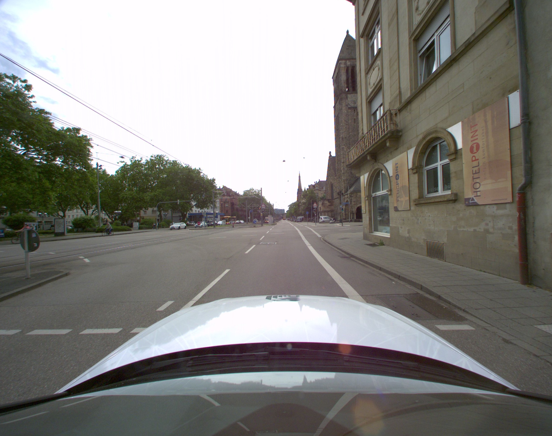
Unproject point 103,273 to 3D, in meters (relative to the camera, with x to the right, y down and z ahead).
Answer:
(-5.35, 1.70, 6.28)

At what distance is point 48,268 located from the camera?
7119 millimetres

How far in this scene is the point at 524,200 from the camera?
13.4ft

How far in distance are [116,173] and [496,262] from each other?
282ft

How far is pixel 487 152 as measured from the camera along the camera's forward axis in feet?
15.6

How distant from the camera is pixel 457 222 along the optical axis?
568 cm

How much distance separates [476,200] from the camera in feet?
16.7

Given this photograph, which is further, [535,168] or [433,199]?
[433,199]

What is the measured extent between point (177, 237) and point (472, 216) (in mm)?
19775

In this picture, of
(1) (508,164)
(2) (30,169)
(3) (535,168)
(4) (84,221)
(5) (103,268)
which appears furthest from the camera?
(4) (84,221)

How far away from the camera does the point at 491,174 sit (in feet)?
15.4

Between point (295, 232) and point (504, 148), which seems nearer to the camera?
point (504, 148)

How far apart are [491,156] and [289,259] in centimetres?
628

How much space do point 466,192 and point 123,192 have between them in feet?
248

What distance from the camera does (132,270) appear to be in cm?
646

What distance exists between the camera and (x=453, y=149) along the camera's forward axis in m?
5.68

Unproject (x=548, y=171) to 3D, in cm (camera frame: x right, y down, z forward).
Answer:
(483, -80, 372)

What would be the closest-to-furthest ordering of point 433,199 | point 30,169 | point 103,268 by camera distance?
point 433,199 → point 103,268 → point 30,169

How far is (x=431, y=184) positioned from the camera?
7.31 m

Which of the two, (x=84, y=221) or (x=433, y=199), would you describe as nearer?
(x=433, y=199)

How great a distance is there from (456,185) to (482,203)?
2.95 feet

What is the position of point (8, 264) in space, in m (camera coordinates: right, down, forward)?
(-10.53, 1.84, 8.03)

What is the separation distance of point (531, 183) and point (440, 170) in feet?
8.99
